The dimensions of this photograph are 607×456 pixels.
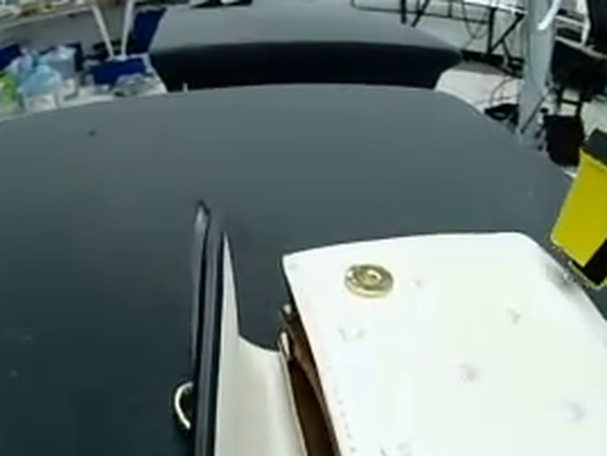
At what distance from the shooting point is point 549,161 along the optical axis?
0.482m

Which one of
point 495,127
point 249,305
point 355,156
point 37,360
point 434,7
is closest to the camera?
point 37,360

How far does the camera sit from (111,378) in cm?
20.5

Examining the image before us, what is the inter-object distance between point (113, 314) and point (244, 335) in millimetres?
75

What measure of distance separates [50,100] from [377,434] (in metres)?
3.552

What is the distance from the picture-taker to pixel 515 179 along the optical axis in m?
0.426

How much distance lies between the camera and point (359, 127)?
0.511m

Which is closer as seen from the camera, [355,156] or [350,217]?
[350,217]

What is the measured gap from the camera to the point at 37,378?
200mm

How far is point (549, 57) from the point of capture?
1.654 m

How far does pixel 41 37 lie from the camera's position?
357.3cm

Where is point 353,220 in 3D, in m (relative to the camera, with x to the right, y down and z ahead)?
(0.035, -0.006, 0.340)

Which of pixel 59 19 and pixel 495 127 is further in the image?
pixel 59 19

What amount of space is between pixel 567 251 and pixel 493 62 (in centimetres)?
494.8

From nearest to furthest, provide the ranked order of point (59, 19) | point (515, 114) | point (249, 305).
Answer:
point (249, 305) → point (515, 114) → point (59, 19)

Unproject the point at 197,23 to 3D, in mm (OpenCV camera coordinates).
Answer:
(-269, -581, 1231)

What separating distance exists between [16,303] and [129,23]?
4031 millimetres

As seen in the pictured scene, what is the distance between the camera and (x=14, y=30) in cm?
347.2

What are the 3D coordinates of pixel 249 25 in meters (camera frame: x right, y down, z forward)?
(-0.120, -0.531, 1.166)

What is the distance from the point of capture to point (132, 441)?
176 millimetres

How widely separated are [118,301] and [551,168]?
1.457 feet

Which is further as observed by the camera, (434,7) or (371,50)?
(434,7)

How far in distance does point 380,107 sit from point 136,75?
10.919 feet
